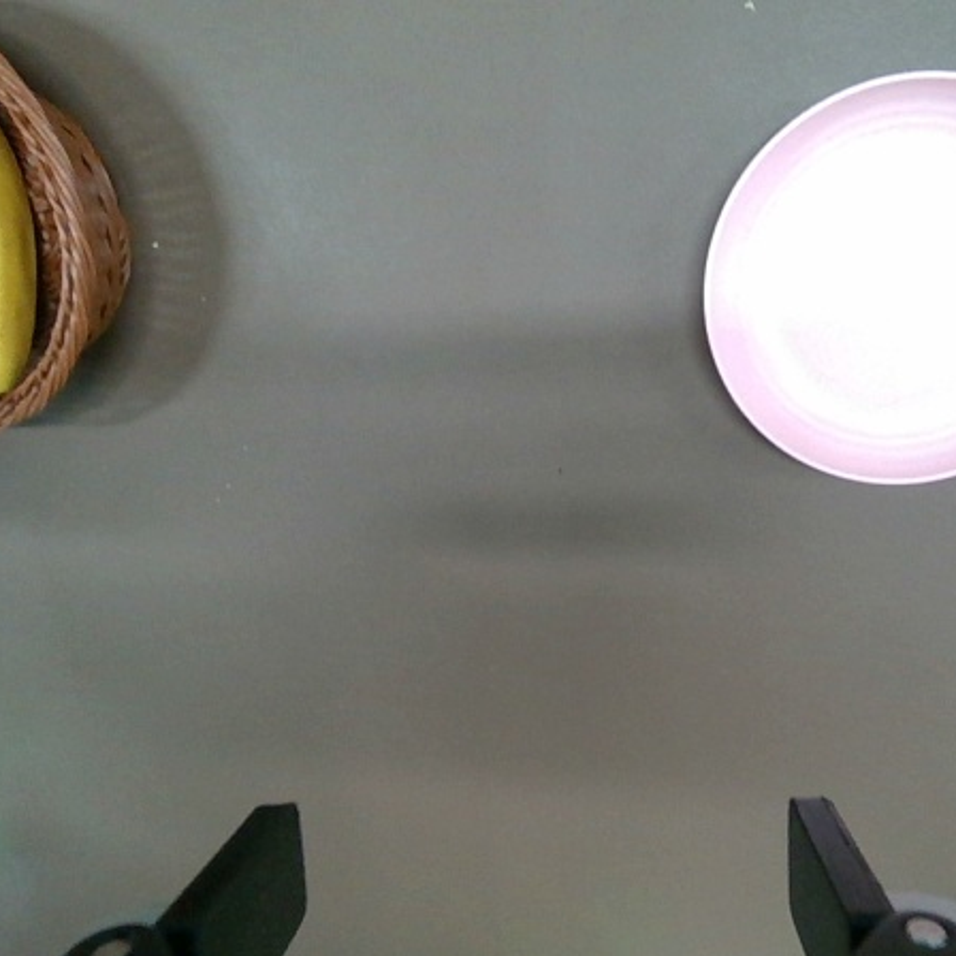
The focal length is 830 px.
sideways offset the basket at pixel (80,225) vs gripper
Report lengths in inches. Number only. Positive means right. -10.5
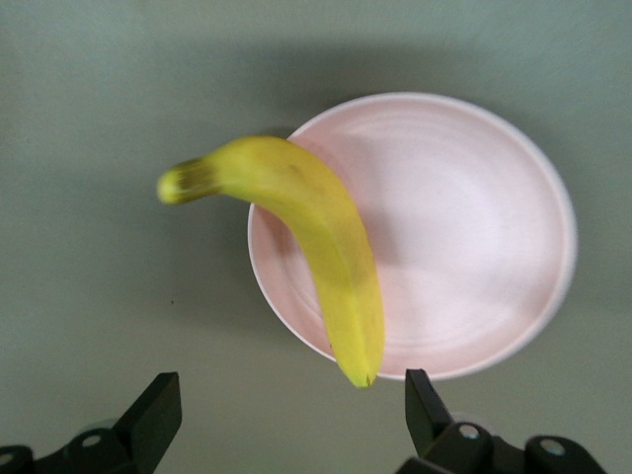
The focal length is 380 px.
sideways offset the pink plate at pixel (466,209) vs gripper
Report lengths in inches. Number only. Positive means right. +4.2
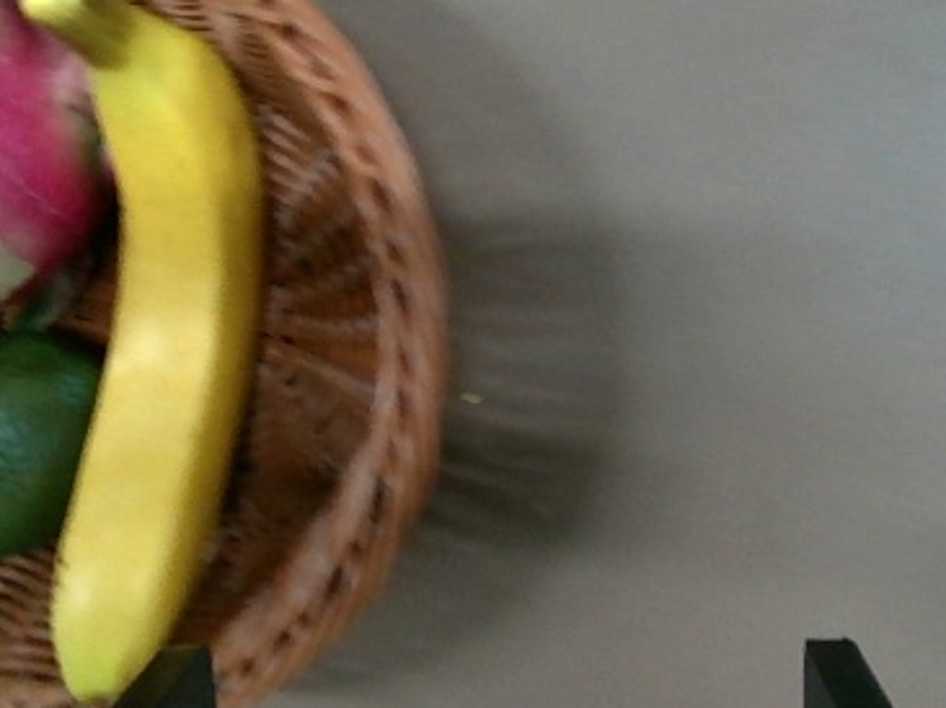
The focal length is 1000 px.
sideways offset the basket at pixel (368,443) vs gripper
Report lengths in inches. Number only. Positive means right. -1.7
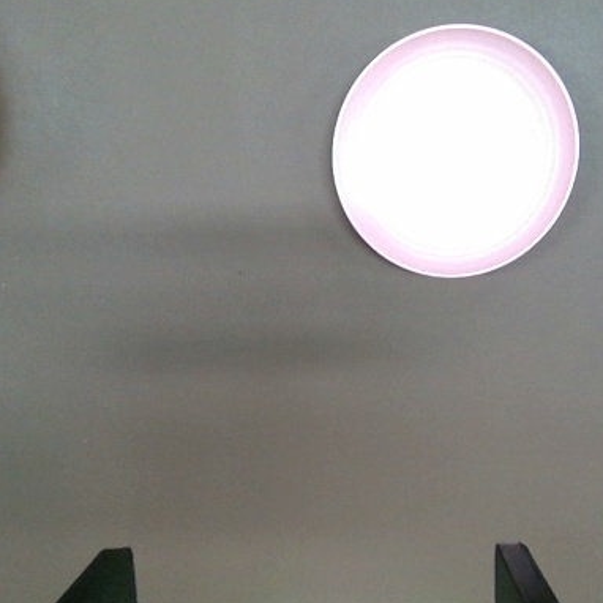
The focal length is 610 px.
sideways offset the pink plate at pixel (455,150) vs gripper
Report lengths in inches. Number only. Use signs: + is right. +3.8
